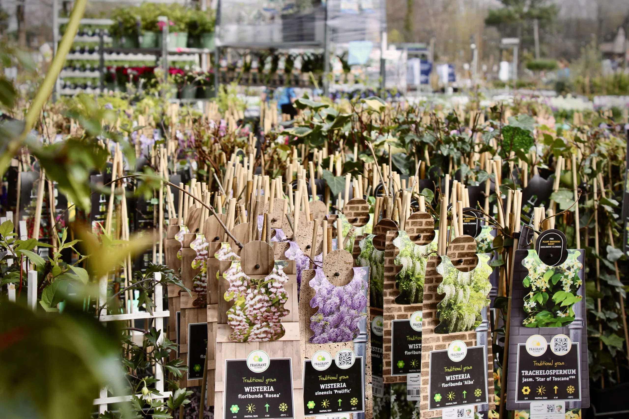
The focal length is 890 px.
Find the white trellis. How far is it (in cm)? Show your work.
Position in the image: (135, 316)
Endpoints: (129, 400), (155, 272)
Size in pixels = √((155 - 129)² + (400 - 272)²) = 131 px
True size ≈ 17.3 cm
Depth = focal length · true size / size in pixels = 890 · 17.3 / 131 = 117.5 cm
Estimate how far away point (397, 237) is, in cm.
116.3
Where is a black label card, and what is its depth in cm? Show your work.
Position in the image: (457, 379)
Endpoints: (428, 398), (486, 360)
Size in pixels = √((486 - 428)² + (398 - 360)²) = 69 px
True size ≈ 8.8 cm
Depth = focal length · true size / size in pixels = 890 · 8.8 / 69 = 113.5 cm
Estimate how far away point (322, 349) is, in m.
1.129
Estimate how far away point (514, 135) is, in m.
1.765
